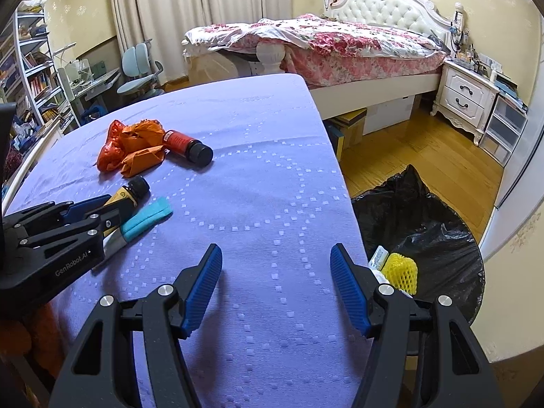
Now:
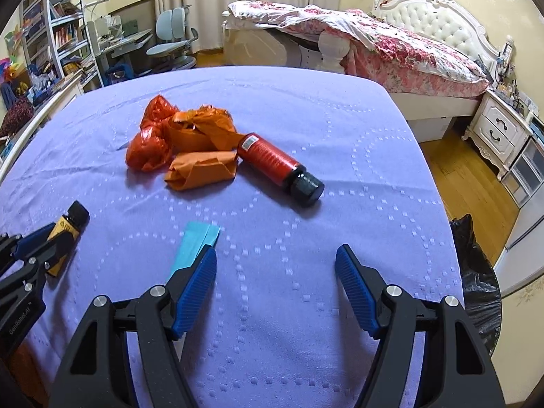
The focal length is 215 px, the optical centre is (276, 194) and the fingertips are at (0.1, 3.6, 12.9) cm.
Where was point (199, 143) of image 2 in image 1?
[140, 145]
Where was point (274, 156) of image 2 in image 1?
[179, 138]
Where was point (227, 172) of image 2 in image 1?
[157, 158]
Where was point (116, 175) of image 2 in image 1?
[93, 180]
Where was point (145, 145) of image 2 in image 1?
[107, 152]
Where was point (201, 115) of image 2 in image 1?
[139, 126]
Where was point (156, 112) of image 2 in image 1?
[114, 131]
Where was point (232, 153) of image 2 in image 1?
[160, 146]
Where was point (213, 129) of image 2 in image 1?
[147, 133]
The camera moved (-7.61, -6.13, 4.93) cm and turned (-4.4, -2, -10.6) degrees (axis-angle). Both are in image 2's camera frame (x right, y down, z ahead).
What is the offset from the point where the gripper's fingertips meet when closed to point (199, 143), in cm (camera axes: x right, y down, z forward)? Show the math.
Match in image 1: (140, 145)
Lens distortion: too large to triangulate
Depth by eye ≈ 15.8 cm
Right of the camera ≈ -6.1 cm
Down from the camera ≈ -4.0 cm
From the fingertips = (right, down, depth) - fingertips = (-6.1, -4.0, 15.8) - (0.1, 3.6, 12.9) = (-6.2, -7.6, 2.9) cm
Would the fingertips close on that exact spot? no
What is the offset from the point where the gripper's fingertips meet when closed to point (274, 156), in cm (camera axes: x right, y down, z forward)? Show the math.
Match in image 1: (179, 138)
Lens distortion: too large to triangulate
Depth by eye ≈ 14.5 cm
Right of the camera = (x - centre x) × depth / focal length = (274 - 276) × 14.5 / 215 = -0.1 cm
Down from the camera = (y - centre y) × depth / focal length = (156 - 194) × 14.5 / 215 = -2.6 cm
From the fingertips = (right, down, depth) - fingertips = (-0.1, -2.6, 14.5) - (0.1, 3.6, 12.9) = (-0.2, -6.2, 1.6) cm
Would the fingertips close on that exact spot? no
